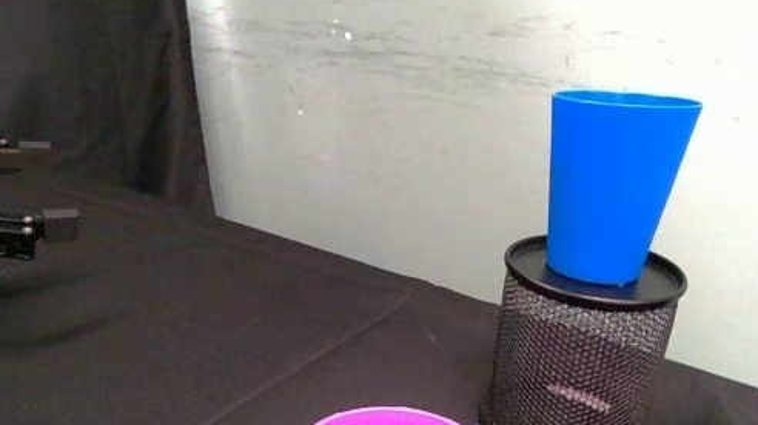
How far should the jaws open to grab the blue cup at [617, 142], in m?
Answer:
Roughly 0.049m
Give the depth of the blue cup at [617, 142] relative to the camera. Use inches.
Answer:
Roughly 9.9in
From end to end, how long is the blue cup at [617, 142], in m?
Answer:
Roughly 0.093m
